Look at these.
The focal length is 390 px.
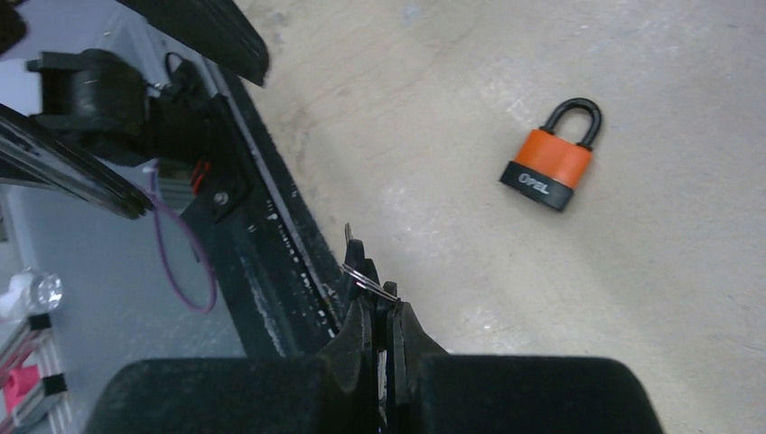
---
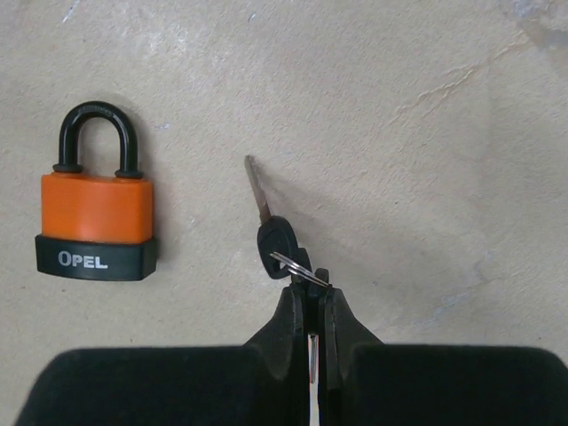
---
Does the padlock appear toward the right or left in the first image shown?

right

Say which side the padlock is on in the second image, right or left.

left

